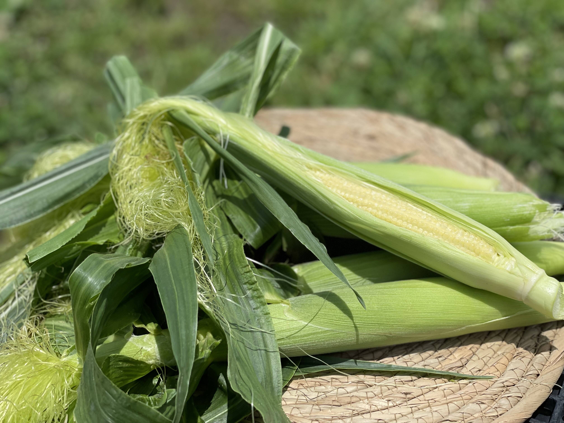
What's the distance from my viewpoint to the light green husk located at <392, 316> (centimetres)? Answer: Approximately 38.3 cm.
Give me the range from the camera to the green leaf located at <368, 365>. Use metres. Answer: Approximately 0.386 m.
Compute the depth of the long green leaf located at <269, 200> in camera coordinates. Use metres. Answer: Approximately 0.383 m.
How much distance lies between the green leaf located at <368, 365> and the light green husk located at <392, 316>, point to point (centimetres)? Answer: Approximately 3.1 cm.
